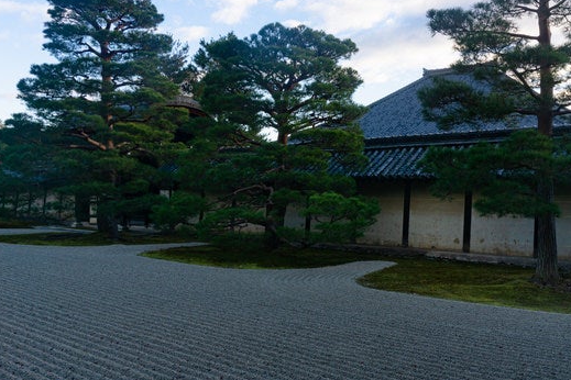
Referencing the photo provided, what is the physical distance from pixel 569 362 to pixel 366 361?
1.67 meters

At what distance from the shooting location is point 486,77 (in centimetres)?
828

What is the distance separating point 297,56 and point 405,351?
7524 mm

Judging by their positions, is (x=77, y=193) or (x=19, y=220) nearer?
(x=77, y=193)

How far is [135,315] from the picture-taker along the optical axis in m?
5.64

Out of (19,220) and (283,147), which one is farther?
(19,220)

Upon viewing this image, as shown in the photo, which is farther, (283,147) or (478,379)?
(283,147)

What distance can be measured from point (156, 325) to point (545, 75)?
6786 millimetres

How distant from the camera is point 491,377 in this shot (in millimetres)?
3646

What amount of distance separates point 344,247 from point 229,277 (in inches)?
232

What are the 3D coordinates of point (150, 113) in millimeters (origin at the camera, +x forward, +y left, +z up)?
(14963, 3815, 2171)

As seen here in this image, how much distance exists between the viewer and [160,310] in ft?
19.5

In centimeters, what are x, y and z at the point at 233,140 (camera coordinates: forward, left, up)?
(1181, 116, 114)

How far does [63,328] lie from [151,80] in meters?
10.9

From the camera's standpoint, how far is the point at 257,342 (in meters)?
4.59

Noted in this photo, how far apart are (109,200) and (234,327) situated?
412 inches

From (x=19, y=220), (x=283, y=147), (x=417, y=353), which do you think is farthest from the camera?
(x=19, y=220)

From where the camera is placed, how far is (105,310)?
232 inches

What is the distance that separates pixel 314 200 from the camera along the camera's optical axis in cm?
947

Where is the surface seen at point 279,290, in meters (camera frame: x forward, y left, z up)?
(7.36, 0.07, -1.45)

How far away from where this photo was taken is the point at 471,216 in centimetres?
1204

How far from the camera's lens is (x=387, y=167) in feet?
42.0

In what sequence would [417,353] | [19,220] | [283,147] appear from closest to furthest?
[417,353] → [283,147] → [19,220]
